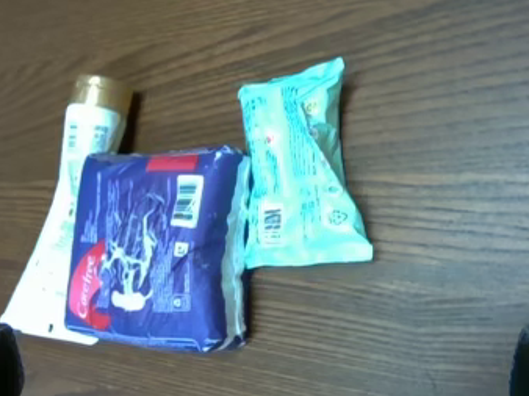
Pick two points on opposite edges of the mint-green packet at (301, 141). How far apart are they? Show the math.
Physical size ≈ 12.2 cm
Endpoints: (297, 73), (309, 264)
Size in the image = √((309 - 297)² + (264 - 73)²) = 191 px
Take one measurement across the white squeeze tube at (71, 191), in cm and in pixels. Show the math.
Physical size ≈ 21.0 cm
Endpoints: (47, 337), (91, 75)
Size in the image = √((91 - 47)² + (337 - 75)²) = 266 px
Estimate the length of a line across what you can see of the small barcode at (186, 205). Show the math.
Physical size ≈ 3.1 cm
Endpoints: (184, 225), (191, 176)
Size in the image = √((191 - 184)² + (225 - 176)²) = 49 px
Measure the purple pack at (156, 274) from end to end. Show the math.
Physical size ≈ 12.1 cm
Endpoints: (154, 347), (160, 156)
Size in the image = √((160 - 154)² + (347 - 156)²) = 191 px
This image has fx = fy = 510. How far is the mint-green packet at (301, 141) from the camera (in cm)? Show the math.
Distance from the camera = focal length × physical size / size in the image = 510 × 12.2 / 191 = 32.6 cm
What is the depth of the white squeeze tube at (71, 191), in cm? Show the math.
Distance from the camera = focal length × physical size / size in the image = 510 × 21.0 / 266 = 40.3 cm
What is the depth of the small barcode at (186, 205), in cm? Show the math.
Distance from the camera = focal length × physical size / size in the image = 510 × 3.1 / 49 = 32.3 cm
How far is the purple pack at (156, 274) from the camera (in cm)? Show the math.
Distance from the camera = focal length × physical size / size in the image = 510 × 12.1 / 191 = 32.3 cm
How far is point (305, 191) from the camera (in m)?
0.320
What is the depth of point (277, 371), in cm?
33.3
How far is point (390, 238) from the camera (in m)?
0.317
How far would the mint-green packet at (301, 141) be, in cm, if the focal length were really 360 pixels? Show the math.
Distance from the camera = focal length × physical size / size in the image = 360 × 12.2 / 191 = 23.0 cm
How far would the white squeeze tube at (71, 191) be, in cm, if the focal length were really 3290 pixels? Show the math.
Distance from the camera = focal length × physical size / size in the image = 3290 × 21.0 / 266 = 259.7 cm
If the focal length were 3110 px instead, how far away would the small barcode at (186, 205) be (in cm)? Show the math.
Distance from the camera = focal length × physical size / size in the image = 3110 × 3.1 / 49 = 196.8 cm
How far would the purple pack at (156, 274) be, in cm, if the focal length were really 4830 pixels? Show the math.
Distance from the camera = focal length × physical size / size in the image = 4830 × 12.1 / 191 = 306.0 cm
